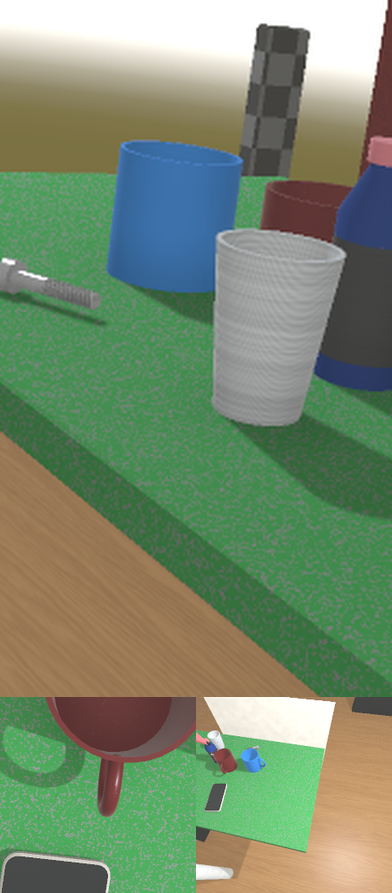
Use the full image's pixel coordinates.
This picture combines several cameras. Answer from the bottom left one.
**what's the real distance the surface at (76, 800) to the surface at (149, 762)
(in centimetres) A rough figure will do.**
6 centimetres

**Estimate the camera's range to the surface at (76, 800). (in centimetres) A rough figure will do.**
35 centimetres

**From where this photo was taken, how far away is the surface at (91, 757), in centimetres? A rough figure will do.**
34 centimetres

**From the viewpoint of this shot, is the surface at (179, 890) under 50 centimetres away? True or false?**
true

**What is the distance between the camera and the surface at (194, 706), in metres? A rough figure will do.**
0.26 metres

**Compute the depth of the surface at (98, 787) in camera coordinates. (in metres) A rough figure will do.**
0.32 metres

